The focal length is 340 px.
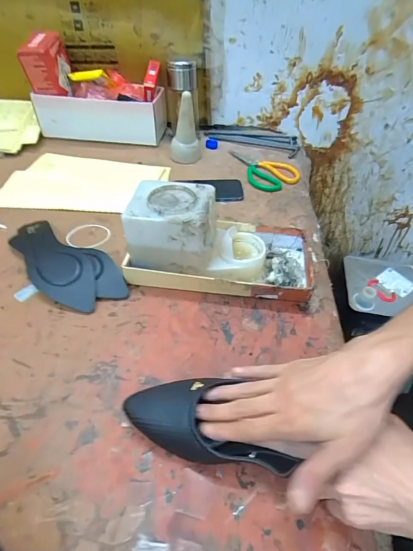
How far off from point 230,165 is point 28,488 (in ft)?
2.286

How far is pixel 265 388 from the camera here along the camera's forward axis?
34.0 cm

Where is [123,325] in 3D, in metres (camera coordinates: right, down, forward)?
(-0.113, 0.070, 0.466)

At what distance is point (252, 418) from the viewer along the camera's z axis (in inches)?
12.64

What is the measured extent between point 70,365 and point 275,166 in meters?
0.603

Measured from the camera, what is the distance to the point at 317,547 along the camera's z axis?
11.46 inches

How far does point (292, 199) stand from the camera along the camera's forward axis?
68.6cm

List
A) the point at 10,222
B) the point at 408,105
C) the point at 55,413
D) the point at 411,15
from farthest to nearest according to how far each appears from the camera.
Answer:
the point at 408,105 → the point at 411,15 → the point at 10,222 → the point at 55,413

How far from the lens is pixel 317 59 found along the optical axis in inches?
31.48

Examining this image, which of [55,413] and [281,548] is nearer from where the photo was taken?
[281,548]

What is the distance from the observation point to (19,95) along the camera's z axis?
2.977 feet

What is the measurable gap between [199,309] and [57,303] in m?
0.203

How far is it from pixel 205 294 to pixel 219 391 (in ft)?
0.573

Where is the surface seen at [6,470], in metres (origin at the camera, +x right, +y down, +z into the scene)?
(-0.200, 0.196, 0.341)

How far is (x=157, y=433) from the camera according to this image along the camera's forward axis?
338 millimetres

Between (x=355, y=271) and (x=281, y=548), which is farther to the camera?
(x=355, y=271)

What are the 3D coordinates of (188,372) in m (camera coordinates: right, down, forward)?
(-0.022, 0.121, 0.417)

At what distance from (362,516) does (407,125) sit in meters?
0.938

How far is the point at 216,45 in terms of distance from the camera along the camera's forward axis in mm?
787

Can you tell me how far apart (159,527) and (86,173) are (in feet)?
2.203

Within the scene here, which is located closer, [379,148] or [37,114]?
[37,114]

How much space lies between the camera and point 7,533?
30.4cm

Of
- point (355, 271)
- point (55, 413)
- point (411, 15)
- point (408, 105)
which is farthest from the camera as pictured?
point (355, 271)
